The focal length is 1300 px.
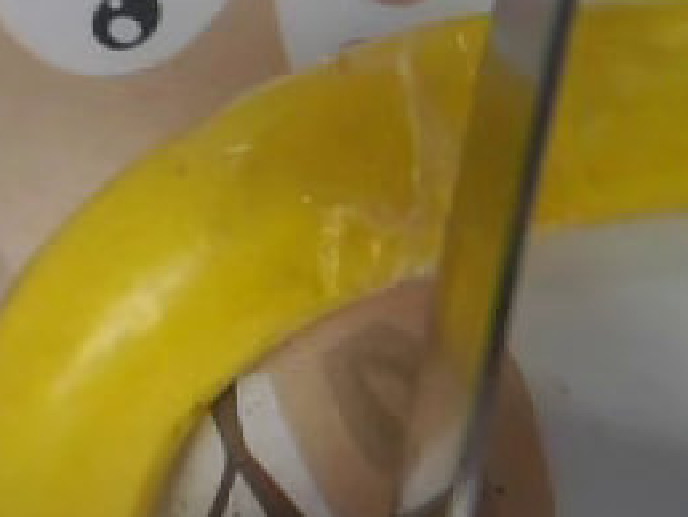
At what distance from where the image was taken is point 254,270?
184mm

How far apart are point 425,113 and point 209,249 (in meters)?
0.04

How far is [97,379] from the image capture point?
0.18m

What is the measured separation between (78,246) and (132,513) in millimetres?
40

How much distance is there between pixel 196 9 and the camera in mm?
219

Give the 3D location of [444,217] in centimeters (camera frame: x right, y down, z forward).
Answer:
(1.4, -0.6, 18.9)

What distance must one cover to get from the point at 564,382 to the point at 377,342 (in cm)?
3.2

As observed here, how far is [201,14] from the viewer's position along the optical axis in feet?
0.72

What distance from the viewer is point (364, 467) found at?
21.2cm

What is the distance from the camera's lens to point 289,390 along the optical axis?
0.21 meters

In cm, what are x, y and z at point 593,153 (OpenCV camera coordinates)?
(3.6, -1.5, 19.0)

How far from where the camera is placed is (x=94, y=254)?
7.24 inches

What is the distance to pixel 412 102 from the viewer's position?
0.19m

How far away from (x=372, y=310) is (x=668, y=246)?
0.165ft

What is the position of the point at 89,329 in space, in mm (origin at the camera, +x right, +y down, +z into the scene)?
(-35, 10, 182)

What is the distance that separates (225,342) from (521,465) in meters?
0.06

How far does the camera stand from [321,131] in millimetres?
186
